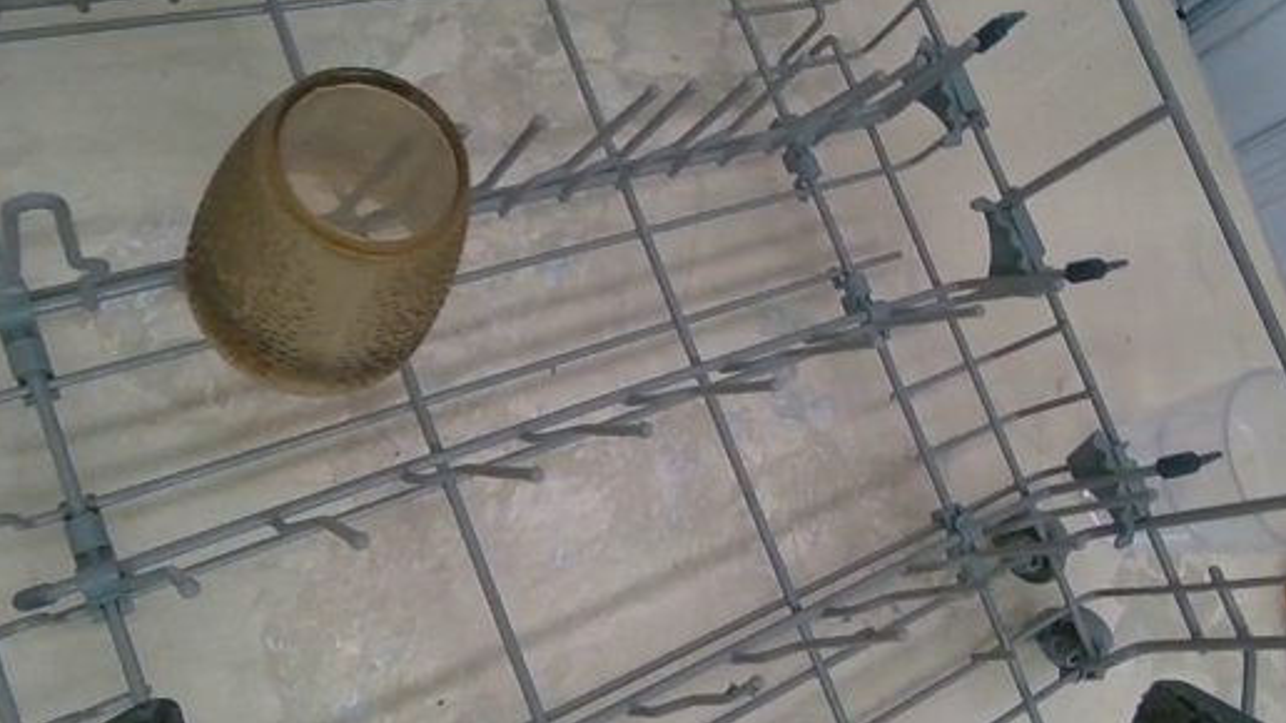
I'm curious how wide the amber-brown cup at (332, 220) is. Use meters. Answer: Something like 0.065 meters.
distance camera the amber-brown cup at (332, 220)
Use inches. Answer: Close to 9.5 inches.
